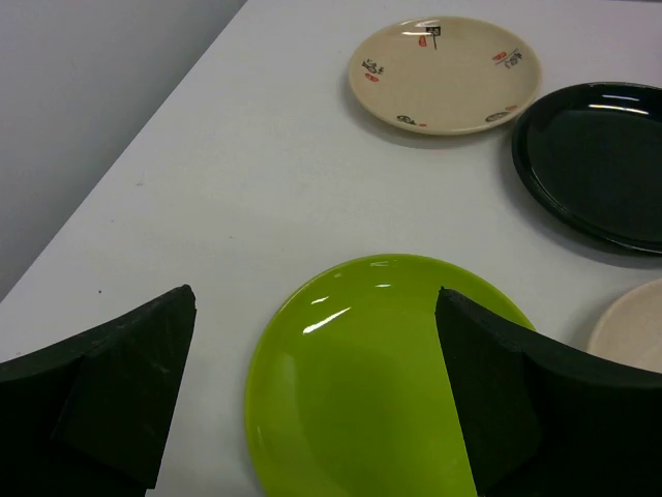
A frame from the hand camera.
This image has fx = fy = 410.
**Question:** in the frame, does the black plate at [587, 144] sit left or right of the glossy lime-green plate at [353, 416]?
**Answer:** right

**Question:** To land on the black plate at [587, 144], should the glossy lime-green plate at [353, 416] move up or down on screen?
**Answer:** up

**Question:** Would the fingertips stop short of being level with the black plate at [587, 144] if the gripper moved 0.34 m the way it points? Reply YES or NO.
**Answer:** NO.

